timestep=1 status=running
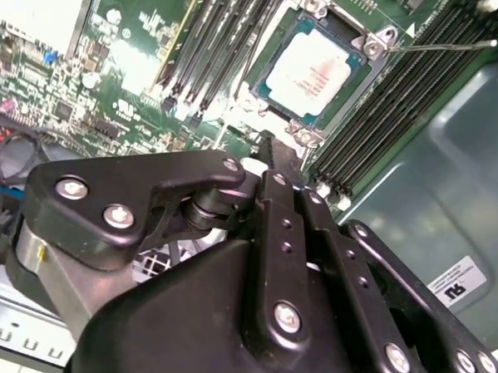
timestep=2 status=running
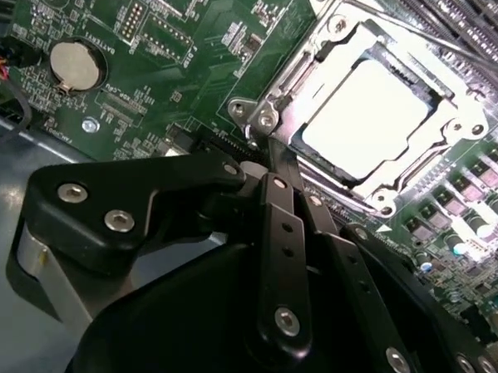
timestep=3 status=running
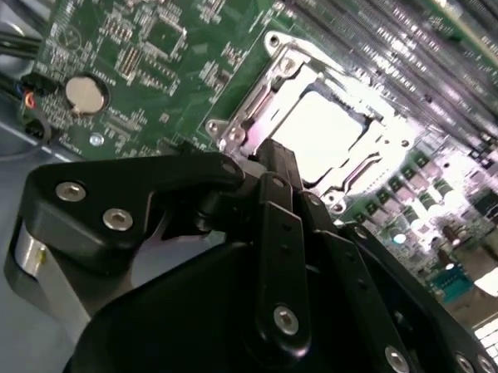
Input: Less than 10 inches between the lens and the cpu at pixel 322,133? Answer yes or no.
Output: yes
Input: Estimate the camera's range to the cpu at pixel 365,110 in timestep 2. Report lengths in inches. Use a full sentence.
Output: The cpu at pixel 365,110 in timestep 2 sits 5 inches from the camera.
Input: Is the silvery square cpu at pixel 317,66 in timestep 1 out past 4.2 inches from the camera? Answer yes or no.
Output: yes
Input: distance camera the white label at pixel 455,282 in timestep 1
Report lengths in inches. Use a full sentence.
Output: Looking through the camera, the white label at pixel 455,282 in timestep 1 is about 6 inches away.
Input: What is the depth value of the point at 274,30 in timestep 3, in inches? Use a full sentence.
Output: The point at 274,30 in timestep 3 appears at a camera distance of 6 inches.
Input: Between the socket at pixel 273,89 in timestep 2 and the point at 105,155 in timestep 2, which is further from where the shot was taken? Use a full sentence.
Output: Between the point at 105,155 in timestep 2 and the socket at pixel 273,89 in timestep 2, the more distant from the lens is the point at 105,155 in timestep 2.
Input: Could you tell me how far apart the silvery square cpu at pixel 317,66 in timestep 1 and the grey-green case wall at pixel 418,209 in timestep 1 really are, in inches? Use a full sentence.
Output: Measured in 3D, the distance from the silvery square cpu at pixel 317,66 in timestep 1 to the grey-green case wall at pixel 418,209 in timestep 1 is 4 inches.
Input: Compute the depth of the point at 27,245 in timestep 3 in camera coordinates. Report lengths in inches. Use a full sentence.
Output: Judging by eye, the point at 27,245 in timestep 3 is 3 inches from the camera.
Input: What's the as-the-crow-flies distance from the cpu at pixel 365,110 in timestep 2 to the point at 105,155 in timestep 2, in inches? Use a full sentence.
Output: As the crow flies, the cpu at pixel 365,110 in timestep 2 to the point at 105,155 in timestep 2 is 5 inches.
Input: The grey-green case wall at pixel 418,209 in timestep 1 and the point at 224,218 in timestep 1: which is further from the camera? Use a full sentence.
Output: Looking at the grey-green case wall at pixel 418,209 in timestep 1 and the point at 224,218 in timestep 1, the one further back is the grey-green case wall at pixel 418,209 in timestep 1.
